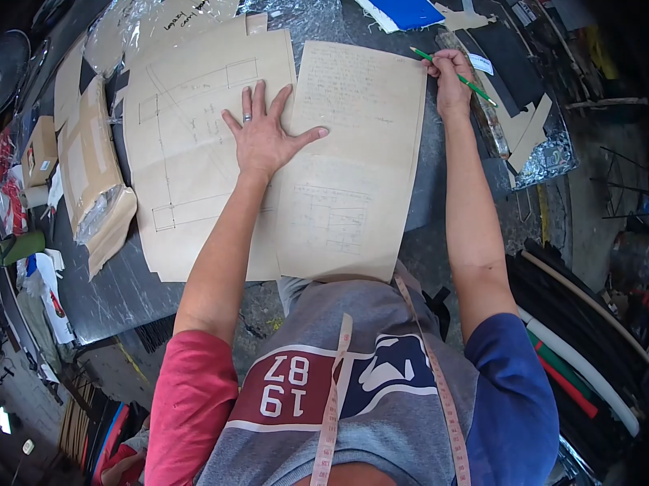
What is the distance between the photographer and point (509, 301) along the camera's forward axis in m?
0.236

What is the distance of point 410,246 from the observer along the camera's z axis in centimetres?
131.1

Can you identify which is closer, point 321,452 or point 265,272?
point 321,452

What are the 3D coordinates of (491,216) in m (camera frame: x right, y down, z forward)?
(0.237, -0.040, 0.297)

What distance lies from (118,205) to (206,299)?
429 mm

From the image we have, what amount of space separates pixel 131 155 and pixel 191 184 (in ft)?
0.625

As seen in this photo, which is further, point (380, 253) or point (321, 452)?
point (380, 253)

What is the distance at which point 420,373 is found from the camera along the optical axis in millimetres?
206

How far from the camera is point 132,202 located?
42.9cm

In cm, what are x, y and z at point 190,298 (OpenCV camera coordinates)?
(-15.5, 6.3, 25.4)

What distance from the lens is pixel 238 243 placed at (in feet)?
1.034

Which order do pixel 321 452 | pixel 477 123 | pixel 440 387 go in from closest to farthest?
pixel 321 452, pixel 440 387, pixel 477 123

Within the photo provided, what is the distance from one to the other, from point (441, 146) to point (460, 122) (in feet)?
0.267

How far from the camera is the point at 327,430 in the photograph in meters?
0.148

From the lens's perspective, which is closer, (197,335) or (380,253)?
(197,335)

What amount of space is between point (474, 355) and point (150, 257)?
62.5cm

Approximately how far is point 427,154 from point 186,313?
0.441 meters

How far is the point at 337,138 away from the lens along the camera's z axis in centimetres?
40.0

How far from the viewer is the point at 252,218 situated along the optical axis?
34.6 cm

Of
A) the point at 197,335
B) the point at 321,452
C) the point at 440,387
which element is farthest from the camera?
the point at 197,335

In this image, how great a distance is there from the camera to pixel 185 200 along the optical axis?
1.437 ft

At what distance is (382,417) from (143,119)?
62.8 centimetres

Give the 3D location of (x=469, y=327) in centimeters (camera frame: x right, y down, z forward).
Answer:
(18.1, 10.3, 25.9)
